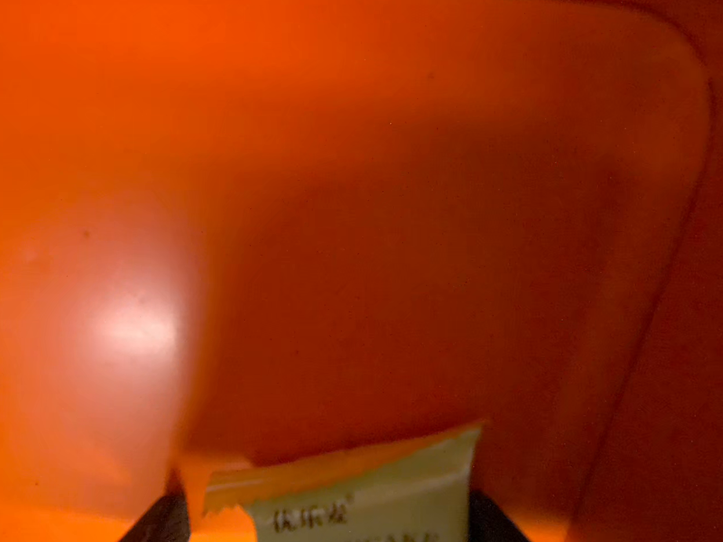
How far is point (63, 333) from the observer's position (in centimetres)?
7.0

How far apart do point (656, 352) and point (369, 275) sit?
0.056 m

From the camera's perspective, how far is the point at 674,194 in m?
0.075

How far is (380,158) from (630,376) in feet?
0.216

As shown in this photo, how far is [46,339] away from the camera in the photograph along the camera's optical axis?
0.230 feet

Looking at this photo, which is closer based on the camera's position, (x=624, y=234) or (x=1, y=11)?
(x=1, y=11)

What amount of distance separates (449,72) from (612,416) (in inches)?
2.89

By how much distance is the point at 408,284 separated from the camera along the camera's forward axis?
75 mm

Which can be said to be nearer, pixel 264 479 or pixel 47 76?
pixel 47 76

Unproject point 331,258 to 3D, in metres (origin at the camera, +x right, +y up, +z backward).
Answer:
(-0.006, 0.002, -0.071)

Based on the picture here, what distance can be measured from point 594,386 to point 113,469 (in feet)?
0.348

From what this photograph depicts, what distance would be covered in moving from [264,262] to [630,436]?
0.080 meters

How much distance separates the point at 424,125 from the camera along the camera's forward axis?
6.6 centimetres

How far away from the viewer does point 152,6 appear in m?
0.057

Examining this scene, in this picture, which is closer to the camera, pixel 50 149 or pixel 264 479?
pixel 50 149

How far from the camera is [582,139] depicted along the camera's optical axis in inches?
2.76

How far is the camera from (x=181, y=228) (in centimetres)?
6.7

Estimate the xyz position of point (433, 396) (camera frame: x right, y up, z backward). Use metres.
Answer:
(0.015, -0.025, -0.083)

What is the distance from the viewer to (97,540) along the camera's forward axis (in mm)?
86

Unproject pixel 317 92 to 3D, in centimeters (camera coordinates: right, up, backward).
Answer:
(-0.7, 2.6, -6.3)

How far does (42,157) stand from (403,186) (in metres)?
0.061
